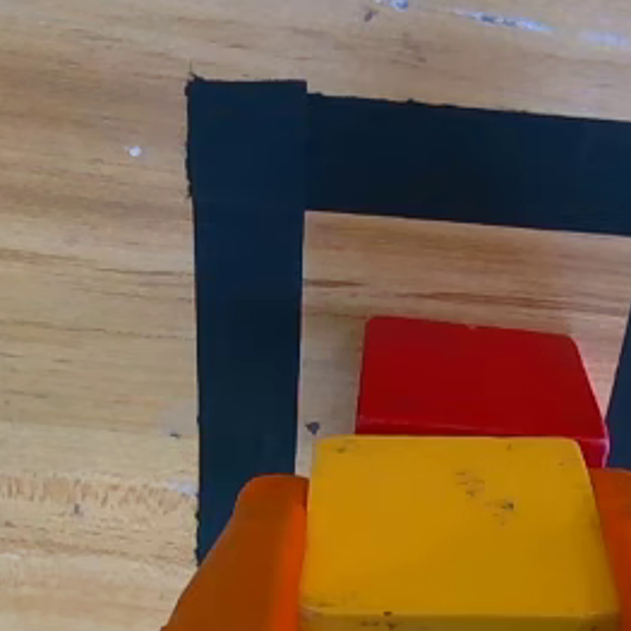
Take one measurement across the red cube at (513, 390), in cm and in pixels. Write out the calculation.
Actual span: about 4.0 cm
Opposite edges: (362, 369), (599, 403)
Apparent span = sqrt((599 - 362)^2 + (403 - 369)^2) = 239 px
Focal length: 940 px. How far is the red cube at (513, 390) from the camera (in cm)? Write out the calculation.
Depth = focal length * actual span / apparent span = 940 * 4.0 / 239 = 15.7 cm
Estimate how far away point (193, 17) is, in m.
0.152
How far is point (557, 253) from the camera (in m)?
0.172
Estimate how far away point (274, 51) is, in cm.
15.5
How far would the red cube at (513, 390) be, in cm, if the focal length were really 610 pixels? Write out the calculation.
Depth = focal length * actual span / apparent span = 610 * 4.0 / 239 = 10.2 cm
